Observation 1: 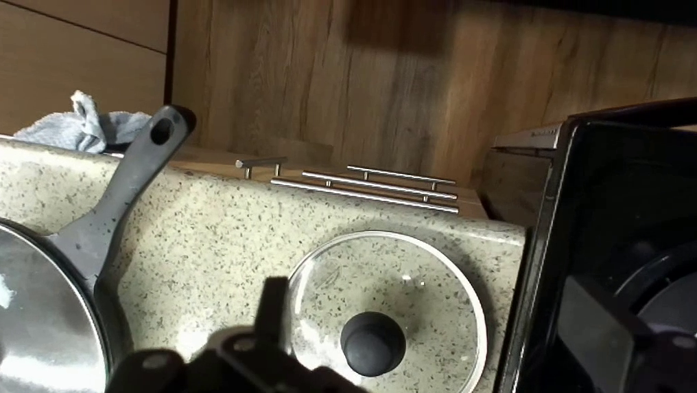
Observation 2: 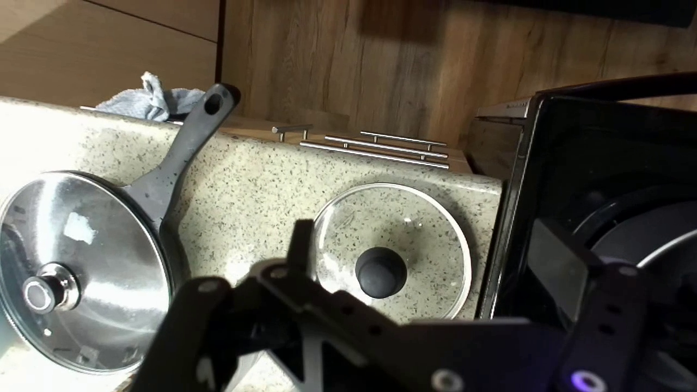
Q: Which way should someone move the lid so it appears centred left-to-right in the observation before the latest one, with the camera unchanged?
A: right
